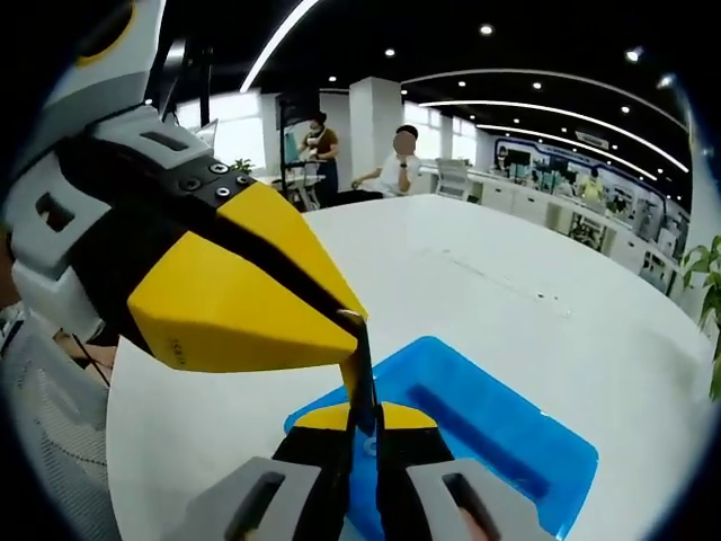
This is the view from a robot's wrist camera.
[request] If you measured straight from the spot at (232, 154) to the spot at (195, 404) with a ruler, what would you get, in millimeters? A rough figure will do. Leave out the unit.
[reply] 4050
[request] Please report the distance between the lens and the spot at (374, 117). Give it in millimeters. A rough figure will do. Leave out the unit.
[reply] 2993
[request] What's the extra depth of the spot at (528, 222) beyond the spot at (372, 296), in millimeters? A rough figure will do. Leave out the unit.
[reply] 380
